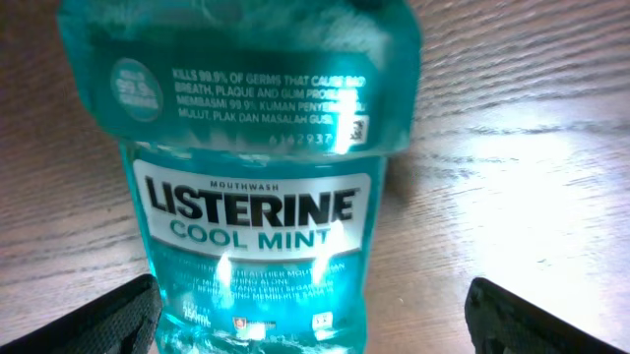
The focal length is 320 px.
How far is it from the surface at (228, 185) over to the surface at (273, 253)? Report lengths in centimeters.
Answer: 2.2 cm.
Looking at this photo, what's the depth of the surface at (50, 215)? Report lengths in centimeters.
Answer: 12.7 cm.
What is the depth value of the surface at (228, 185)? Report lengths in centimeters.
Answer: 7.7 cm.
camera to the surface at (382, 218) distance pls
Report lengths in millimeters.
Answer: 116 mm.
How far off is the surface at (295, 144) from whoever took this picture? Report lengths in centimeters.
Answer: 7.2 cm.
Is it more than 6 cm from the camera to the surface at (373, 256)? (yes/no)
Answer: Yes.
